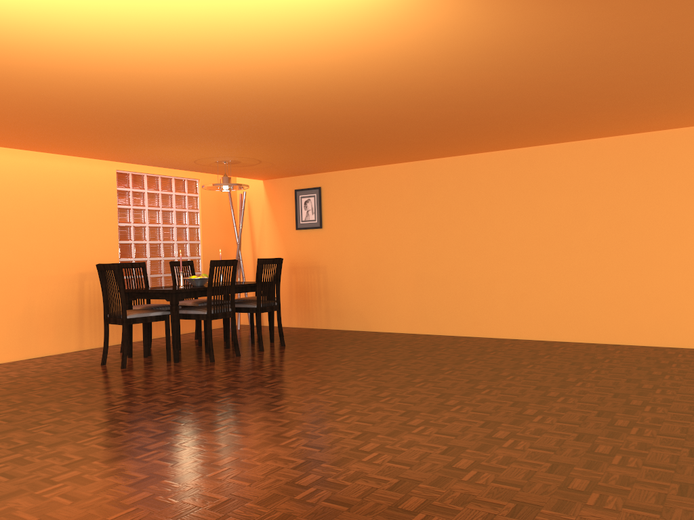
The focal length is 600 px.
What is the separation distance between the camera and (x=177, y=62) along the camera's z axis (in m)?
2.75

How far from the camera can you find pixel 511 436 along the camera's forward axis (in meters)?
2.61

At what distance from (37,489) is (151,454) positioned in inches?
18.0

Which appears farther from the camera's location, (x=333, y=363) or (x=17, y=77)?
(x=333, y=363)

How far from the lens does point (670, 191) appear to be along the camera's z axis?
4.72 meters

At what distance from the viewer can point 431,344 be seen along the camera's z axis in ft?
17.2

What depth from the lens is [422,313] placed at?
19.5 feet

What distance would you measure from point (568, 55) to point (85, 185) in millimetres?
4489

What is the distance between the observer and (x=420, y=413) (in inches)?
119

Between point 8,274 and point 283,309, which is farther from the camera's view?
point 283,309

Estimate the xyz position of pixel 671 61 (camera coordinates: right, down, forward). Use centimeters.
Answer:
(161, -98, 297)

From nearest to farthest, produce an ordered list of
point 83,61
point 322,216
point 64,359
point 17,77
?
point 83,61, point 17,77, point 64,359, point 322,216

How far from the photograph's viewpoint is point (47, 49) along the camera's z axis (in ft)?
8.32

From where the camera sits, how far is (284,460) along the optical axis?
2383mm

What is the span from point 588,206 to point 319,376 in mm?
2742

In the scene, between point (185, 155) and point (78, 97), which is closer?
point (78, 97)

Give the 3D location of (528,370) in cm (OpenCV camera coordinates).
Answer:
(121, 74, 400)

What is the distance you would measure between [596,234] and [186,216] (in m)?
4.20

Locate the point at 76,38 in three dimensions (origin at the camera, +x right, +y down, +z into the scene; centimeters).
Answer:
(-109, -89, 242)

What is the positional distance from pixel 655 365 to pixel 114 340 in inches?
185

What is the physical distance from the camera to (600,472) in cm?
215

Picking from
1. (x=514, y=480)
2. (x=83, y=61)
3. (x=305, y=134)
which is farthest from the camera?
(x=305, y=134)

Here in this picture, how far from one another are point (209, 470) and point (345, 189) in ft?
14.5
